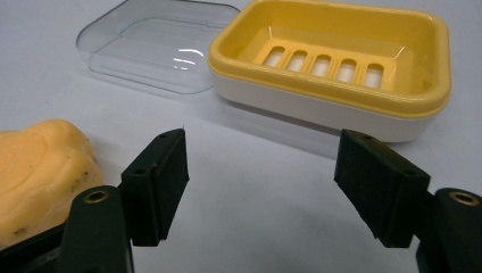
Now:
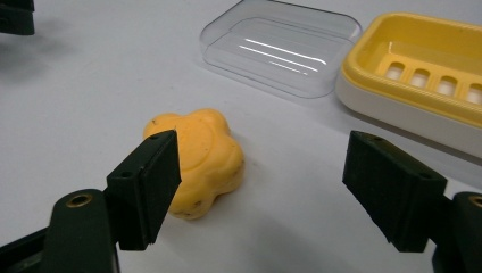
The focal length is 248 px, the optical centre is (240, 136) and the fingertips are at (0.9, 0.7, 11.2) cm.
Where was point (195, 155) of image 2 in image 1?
[16, 175]
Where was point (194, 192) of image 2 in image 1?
[11, 219]
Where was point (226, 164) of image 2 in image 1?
[57, 179]
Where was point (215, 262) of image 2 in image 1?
out of view
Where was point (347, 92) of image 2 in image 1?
[216, 82]
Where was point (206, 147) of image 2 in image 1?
[31, 163]
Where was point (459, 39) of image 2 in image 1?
[325, 17]
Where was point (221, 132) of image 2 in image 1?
[59, 144]
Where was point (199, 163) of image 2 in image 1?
[19, 183]
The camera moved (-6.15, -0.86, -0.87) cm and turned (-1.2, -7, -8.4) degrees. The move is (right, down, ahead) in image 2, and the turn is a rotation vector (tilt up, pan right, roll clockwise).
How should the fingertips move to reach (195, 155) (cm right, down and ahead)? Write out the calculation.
In image 1: (16, 175)
Lens distortion: small
Corrected for the turn = (16, 175) rotated by (1.2, 7, 8.4) degrees = (64, 138)
Shift in x = 64 - 195 = -131 px
Pixels from centre = 64 - 240 = -176 px
Depth = (focal length * move right - pixels from centre * move ahead) / shift = (248 * (-6.15) - (-176) * (-0.87)) / (-131) = (-1525.2 - 153.12) / (-131) = -1678.32 / (-131) = 12.8 cm
Right of the camera = (x - centre x) * depth / focal length = (195 - 240) * 12.8 / 248 = -2.3 cm
Down from the camera = (y - centre y) * depth / focal length = (155 - 136) * 12.8 / 248 = 1.0 cm
Offset = (right, down, depth) - fingertips = (-2.3, 1.0, 12.8) - (0.9, 0.7, 11.2) = (-3.2, 0.3, 1.6) cm
Between the fingers? maybe
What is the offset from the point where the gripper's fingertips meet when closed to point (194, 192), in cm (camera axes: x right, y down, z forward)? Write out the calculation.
In image 1: (11, 219)
Lens distortion: small
Corrected for the turn = (11, 219) rotated by (1.2, 7, 8.4) degrees = (55, 177)
Shift in x = 55 - 194 = -139 px
Pixels from centre = 55 - 240 = -185 px
Depth = (focal length * move right - pixels from centre * move ahead) / shift = (248 * (-6.15) - (-185) * (-0.87)) / (-139) = (-1525.2 - 160.95) / (-139) = -1686.15 / (-139) = 12.1 cm
Right of the camera = (x - centre x) * depth / focal length = (194 - 240) * 12.1 / 248 = -2.2 cm
Down from the camera = (y - centre y) * depth / focal length = (192 - 136) * 12.1 / 248 = 2.7 cm
Offset = (right, down, depth) - fingertips = (-2.2, 2.7, 12.1) - (0.9, 0.7, 11.2) = (-3.1, 2.0, 0.9) cm
Between the fingers? no
